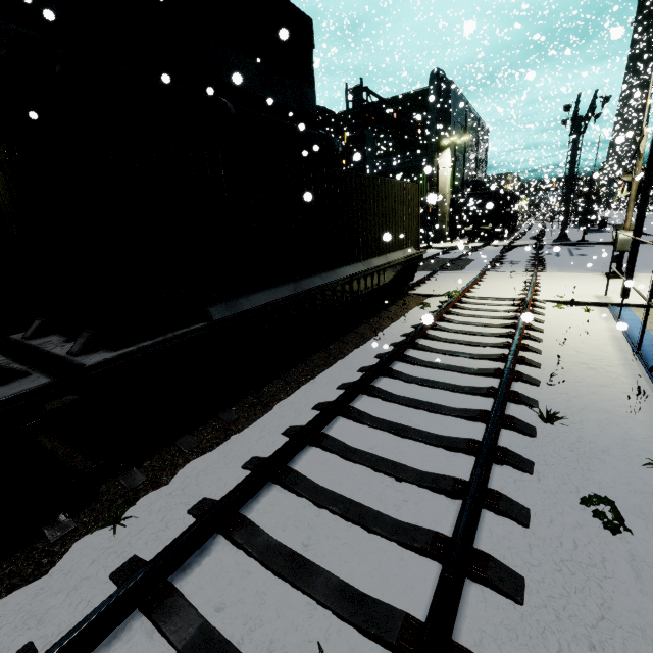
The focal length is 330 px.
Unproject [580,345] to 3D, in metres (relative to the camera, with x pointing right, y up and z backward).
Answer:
(5.61, -0.42, -7.22)

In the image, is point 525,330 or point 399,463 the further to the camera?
point 525,330

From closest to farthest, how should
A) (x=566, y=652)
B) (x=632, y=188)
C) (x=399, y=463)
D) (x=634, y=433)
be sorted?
1. (x=566, y=652)
2. (x=399, y=463)
3. (x=634, y=433)
4. (x=632, y=188)

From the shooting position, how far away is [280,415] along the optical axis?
5.29 m

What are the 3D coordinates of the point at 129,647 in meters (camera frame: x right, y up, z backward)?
(-1.43, -2.32, -2.37)

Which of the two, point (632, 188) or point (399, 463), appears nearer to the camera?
point (399, 463)

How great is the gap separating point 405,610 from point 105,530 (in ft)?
10.3

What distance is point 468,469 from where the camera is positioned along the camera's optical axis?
149 inches

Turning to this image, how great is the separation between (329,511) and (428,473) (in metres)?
1.19

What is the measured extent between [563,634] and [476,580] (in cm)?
58

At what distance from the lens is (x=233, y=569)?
2863 mm

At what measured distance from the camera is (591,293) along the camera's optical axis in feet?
35.4

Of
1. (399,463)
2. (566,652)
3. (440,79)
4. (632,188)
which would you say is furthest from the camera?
(440,79)

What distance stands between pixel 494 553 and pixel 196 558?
265cm

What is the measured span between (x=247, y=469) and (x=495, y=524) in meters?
2.73

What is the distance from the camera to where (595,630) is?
2.35 metres

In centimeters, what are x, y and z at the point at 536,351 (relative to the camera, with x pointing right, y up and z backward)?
(431, -51, -671)

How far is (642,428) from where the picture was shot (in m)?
4.43

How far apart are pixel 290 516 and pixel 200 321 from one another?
3184 millimetres

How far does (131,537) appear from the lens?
10.9 ft

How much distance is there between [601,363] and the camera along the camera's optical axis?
631cm

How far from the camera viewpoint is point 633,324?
26.5 feet
